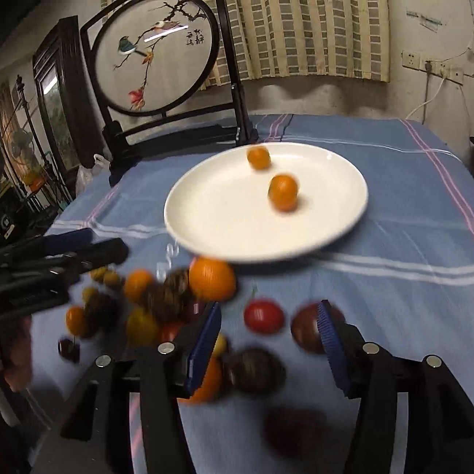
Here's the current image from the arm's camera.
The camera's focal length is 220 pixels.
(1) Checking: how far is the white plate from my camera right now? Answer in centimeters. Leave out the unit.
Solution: 28.1
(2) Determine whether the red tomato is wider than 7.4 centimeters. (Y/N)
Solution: N
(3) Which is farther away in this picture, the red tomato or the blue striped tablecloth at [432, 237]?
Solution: blue striped tablecloth
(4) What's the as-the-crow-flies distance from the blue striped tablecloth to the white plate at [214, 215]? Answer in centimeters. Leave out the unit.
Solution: 27.3
